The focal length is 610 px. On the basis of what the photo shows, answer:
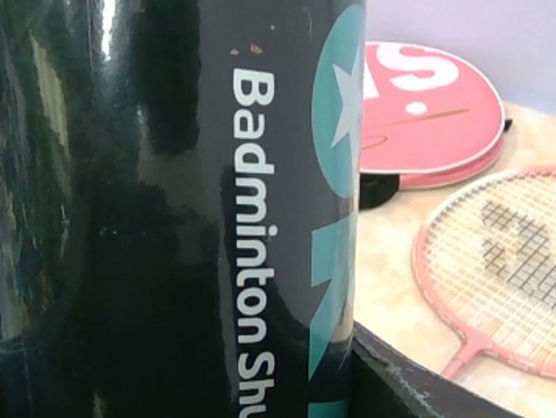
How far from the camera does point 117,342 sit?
3.21 inches

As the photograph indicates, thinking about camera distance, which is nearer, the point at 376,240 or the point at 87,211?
the point at 87,211

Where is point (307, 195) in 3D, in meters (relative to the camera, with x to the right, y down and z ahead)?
(0.004, -0.002, 0.089)

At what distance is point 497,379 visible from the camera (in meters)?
0.45

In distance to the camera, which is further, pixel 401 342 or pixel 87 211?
pixel 401 342

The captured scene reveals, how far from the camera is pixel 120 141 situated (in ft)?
0.25

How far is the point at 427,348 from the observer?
46.7 centimetres

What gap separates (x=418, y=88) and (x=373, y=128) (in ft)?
0.28

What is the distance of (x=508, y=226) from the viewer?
558 mm

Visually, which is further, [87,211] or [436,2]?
[436,2]

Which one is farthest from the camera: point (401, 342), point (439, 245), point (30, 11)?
point (439, 245)

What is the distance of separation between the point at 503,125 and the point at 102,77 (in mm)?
607

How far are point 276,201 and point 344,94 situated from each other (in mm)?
20

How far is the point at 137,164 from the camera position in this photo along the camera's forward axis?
77mm

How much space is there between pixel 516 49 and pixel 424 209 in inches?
9.15

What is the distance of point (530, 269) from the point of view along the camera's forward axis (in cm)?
52.4

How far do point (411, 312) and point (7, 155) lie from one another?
1.453 feet

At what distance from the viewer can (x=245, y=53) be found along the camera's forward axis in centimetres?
7.9

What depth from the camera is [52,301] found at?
0.08 meters

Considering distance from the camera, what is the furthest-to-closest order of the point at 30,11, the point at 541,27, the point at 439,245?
the point at 541,27 > the point at 439,245 > the point at 30,11

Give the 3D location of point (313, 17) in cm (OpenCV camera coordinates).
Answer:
(0.5, -2.5, 8.4)

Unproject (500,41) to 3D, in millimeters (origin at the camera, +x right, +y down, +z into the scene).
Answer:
(234, -177, 690)

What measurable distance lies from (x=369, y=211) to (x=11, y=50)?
511mm
